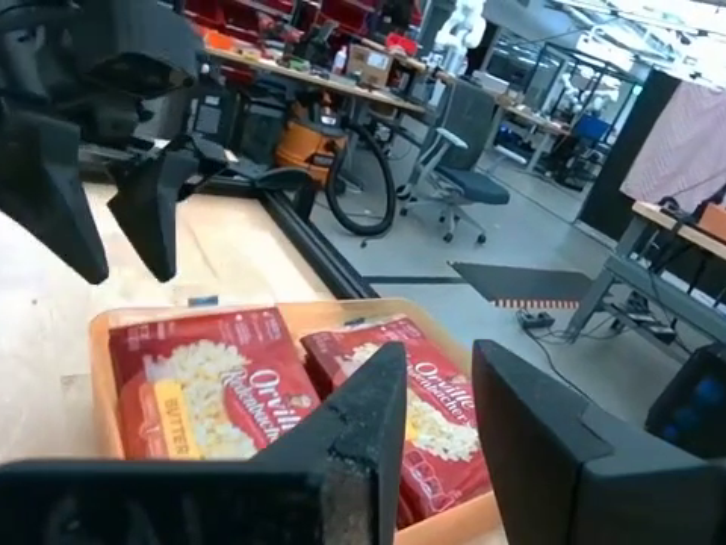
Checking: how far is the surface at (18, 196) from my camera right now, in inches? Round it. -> 10 in
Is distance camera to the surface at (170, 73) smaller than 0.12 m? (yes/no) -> no
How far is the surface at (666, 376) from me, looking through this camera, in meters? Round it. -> 2.66 m
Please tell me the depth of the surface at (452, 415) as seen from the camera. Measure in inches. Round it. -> 12 in
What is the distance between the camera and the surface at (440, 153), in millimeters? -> 3356 mm
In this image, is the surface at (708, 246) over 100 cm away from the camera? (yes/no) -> yes
